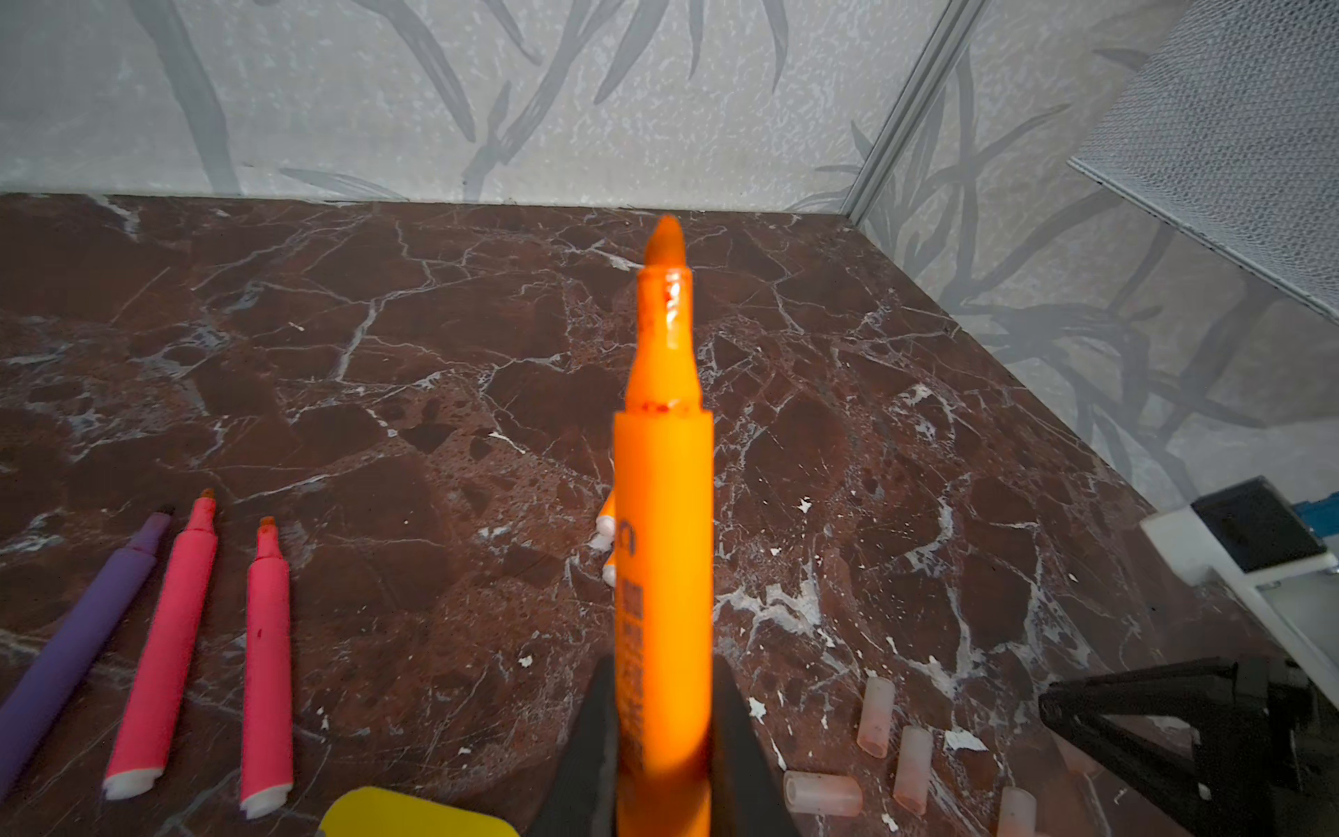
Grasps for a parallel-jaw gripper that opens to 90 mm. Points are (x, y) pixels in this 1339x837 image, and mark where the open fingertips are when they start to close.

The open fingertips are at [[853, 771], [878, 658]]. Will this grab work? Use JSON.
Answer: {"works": true}

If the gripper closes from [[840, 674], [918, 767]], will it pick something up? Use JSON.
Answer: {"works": false, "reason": "blocked"}

